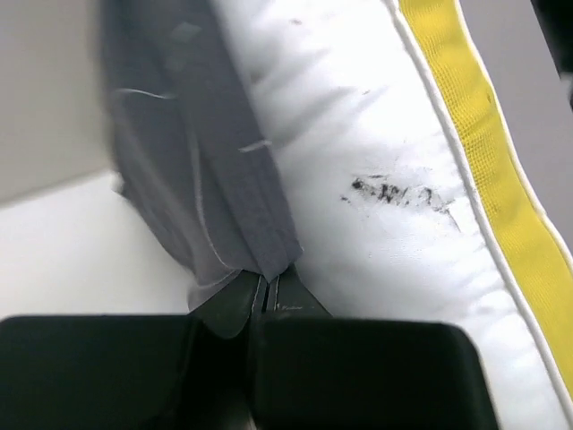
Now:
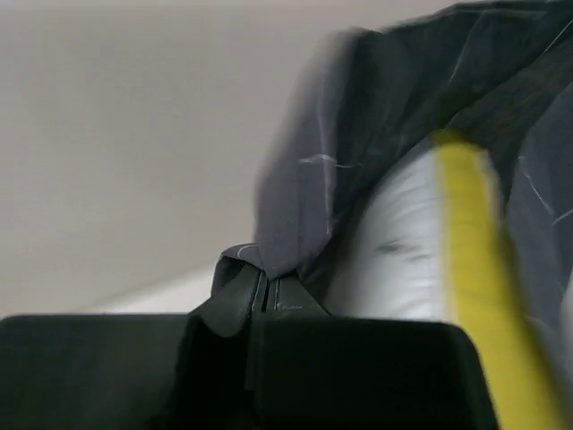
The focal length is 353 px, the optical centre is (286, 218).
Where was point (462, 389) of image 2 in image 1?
on the gripper
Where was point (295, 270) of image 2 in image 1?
on the gripper
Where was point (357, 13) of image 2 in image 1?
out of view
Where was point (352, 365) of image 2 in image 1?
on the gripper
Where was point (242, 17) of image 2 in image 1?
out of view
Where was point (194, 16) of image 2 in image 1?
out of view
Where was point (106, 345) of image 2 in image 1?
on the gripper
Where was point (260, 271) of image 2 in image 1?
on the gripper
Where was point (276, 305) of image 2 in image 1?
on the gripper
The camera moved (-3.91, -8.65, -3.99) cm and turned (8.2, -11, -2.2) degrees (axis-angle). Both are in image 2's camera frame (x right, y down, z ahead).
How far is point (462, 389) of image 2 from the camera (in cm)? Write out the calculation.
In image 1: it moves with the camera, so can't triangulate
Estimated depth ≈ 3.0 cm
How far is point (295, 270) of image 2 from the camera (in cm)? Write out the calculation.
In image 1: it moves with the camera, so can't triangulate
Estimated depth ≈ 11.9 cm
